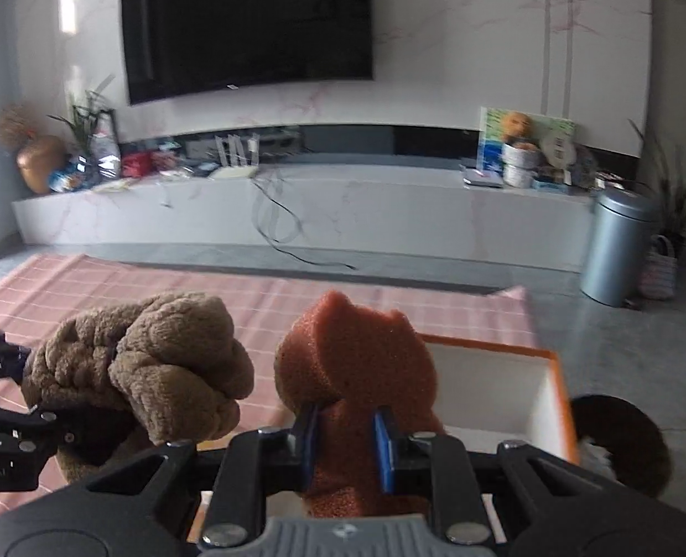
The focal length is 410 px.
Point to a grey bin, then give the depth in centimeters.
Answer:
[615, 249], 122.0 centimeters

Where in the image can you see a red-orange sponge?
(354,353)

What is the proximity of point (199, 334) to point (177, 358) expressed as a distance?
0.013m

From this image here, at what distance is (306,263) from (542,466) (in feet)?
5.179

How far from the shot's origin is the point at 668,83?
4.042 ft

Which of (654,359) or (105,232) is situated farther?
(105,232)

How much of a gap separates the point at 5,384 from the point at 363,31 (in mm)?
1558

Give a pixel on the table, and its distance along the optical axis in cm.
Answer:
[133,287], 69.5 cm

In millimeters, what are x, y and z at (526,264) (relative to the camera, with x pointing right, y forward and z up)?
(736, 1553, 66)

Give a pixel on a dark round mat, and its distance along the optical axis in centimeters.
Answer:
(625, 442), 59.6 centimeters

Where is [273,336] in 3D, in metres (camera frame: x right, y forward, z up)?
(-0.095, 0.552, -0.078)

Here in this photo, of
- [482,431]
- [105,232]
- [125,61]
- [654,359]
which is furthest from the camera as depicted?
[105,232]

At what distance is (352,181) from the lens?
1.554 metres

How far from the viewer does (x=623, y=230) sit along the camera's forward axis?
3.847 ft

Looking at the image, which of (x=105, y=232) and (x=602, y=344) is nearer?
(x=602, y=344)

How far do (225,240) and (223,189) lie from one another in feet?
0.767

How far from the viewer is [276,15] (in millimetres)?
1414

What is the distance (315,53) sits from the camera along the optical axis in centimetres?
147.4

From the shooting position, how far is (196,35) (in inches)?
59.28

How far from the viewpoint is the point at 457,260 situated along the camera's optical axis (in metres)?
1.613

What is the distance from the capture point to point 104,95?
180.5cm
